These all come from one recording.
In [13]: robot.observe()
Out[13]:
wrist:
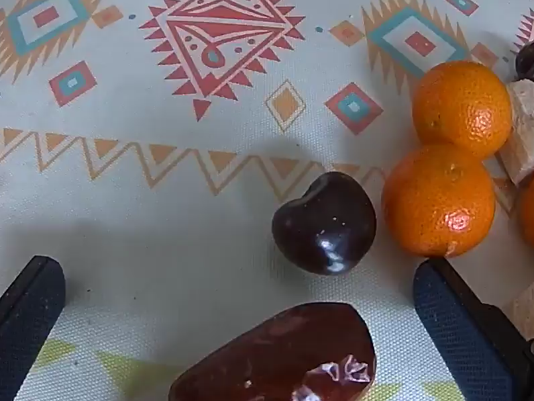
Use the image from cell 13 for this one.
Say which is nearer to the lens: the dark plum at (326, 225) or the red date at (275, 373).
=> the red date
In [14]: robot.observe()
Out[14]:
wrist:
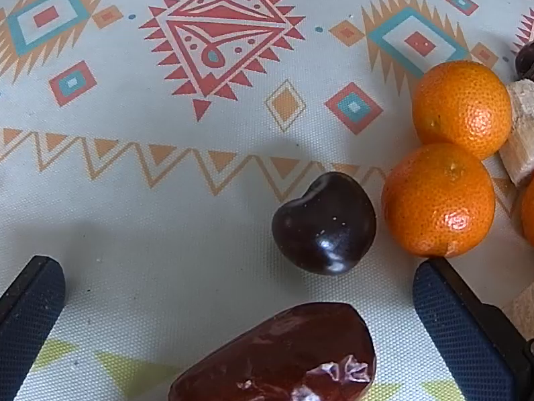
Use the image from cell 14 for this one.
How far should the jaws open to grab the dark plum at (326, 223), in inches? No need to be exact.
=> About 1 in, judging by the image.
